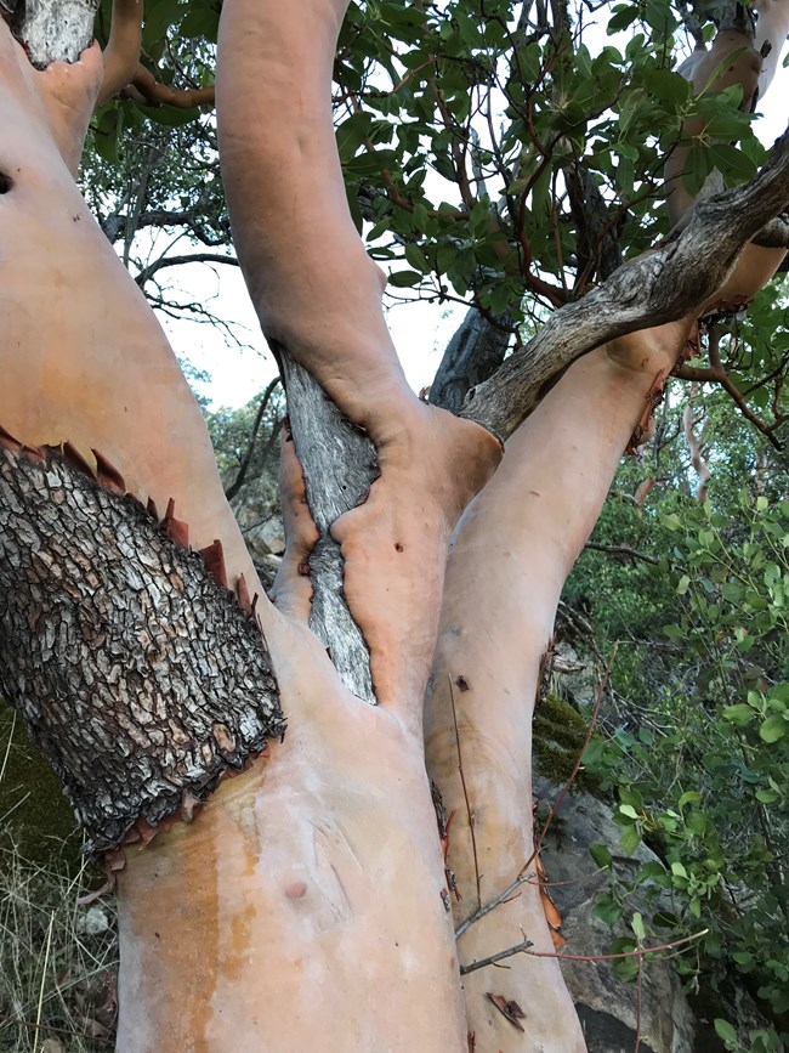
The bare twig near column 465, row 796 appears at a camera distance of 146cm.
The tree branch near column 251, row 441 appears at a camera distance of 314cm.
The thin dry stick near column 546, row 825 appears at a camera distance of 138cm.
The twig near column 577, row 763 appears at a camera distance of 148cm.
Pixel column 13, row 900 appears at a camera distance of 193cm.
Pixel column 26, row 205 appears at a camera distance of 113cm.
